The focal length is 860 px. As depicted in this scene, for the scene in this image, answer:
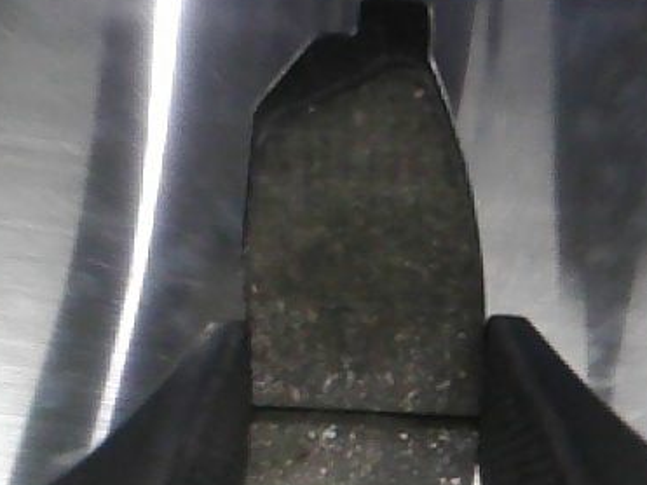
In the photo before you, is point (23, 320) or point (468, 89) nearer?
point (468, 89)

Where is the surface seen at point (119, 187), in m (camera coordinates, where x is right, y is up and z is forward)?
(-0.041, 0.011, 0.177)

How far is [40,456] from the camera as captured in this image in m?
0.206

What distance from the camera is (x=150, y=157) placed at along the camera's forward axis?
0.572ft

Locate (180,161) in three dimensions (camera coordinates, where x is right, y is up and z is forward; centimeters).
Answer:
(-2.9, 1.6, 17.4)

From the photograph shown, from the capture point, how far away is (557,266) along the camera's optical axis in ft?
0.568

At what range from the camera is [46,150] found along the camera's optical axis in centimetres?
17.6

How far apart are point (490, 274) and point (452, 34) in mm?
52

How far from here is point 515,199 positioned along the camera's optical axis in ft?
0.557

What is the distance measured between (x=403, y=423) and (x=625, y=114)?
0.077 metres

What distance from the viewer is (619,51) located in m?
0.156

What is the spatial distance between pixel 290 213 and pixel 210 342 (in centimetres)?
2.0

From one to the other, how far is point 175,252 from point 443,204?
82 mm

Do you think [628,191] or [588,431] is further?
[628,191]

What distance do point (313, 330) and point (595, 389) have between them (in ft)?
0.333

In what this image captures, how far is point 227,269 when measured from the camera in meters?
0.183

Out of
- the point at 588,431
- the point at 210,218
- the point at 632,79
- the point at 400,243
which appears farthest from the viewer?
the point at 210,218

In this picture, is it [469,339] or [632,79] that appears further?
[632,79]

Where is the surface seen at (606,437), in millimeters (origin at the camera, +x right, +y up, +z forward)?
(29, -20, 88)

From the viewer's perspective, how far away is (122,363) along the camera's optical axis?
19.3 cm

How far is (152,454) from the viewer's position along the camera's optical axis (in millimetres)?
86

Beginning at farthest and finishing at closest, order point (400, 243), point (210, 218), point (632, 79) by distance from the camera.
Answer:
point (210, 218) → point (632, 79) → point (400, 243)

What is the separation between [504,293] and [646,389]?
3.6 centimetres
